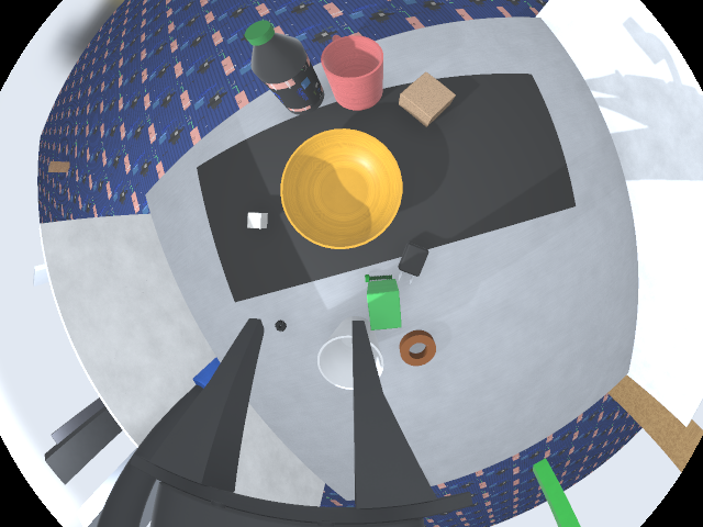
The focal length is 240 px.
The scene depth at the cup at 341,354 is 15 inches.
From where the picture was taken, the block at 383,304 is about 13 inches away.
The camera's distance to the bowl at 341,189 comes out to 14 inches.
The gear at 280,327 sits 16 inches from the camera.
From where the picture was taken, the bolt at 372,278 is about 15 inches away.
Along the camera's viewing axis, the plug at 412,260 is 14 inches out.
The 3D distance between the cup at 341,354 and the plug at 412,260 comes to 7 inches.
